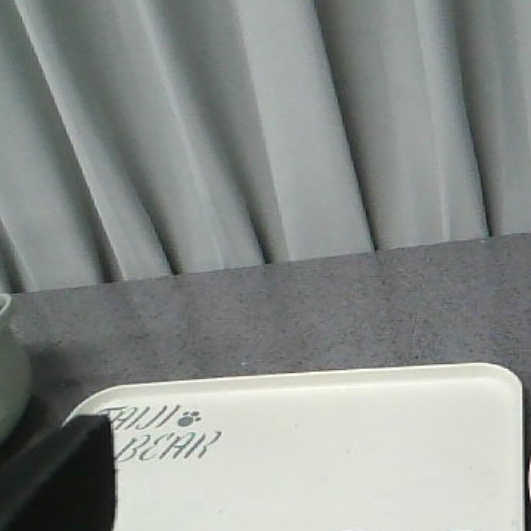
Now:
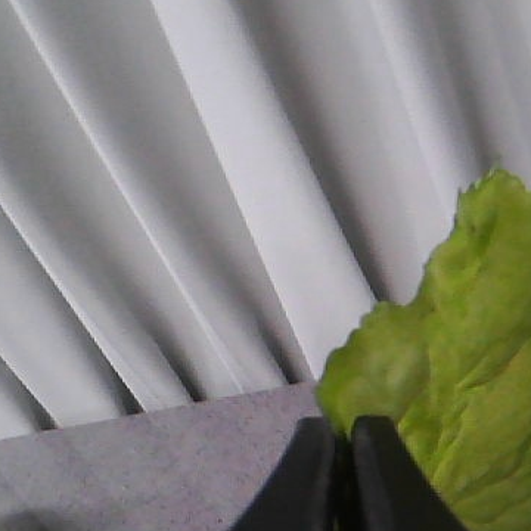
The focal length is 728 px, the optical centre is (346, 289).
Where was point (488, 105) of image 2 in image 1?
[482, 30]
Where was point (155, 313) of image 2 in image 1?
[154, 186]
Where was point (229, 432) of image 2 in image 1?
[214, 293]
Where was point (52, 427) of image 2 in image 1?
[23, 291]
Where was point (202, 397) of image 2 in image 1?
[180, 271]
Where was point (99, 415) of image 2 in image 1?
[78, 282]
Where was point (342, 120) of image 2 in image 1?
[361, 25]
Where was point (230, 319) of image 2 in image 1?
[228, 194]
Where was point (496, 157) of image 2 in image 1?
[480, 75]
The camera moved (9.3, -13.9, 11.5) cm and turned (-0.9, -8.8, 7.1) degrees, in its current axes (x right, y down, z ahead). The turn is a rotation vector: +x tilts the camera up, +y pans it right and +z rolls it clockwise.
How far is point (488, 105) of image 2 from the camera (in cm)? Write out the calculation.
In image 1: (482, 30)
Lens distortion: small
Without the rotation = (482, 30) rotated by (0.9, 8.8, -7.1) degrees = (567, -16)
Disparity in y = -16 - 105 = -121 px
Pixels from centre = -16 - 289 = -305 px
Depth = (focal length × move down - pixels from centre × move ahead) / disparity = (728 × (-13.9) - (-305) × 11.5) / (-121) = (-10119.2 - (-3507.5)) / (-121) = -6611.7 / (-121) = 54.6 cm
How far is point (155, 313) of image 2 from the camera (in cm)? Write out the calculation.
In image 1: (154, 186)
Lens distortion: small
Without the rotation = (154, 186) rotated by (0.9, 8.8, -7.1) degrees = (258, 195)
Disparity in y = 195 - 313 = -118 px
Pixels from centre = 195 - 289 = -94 px
Depth = (focal length × move down - pixels from centre × move ahead) / disparity = (728 × (-13.9) - (-94) × 11.5) / (-118) = (-10119.2 - (-1081)) / (-118) = -9038.2 / (-118) = 76.6 cm
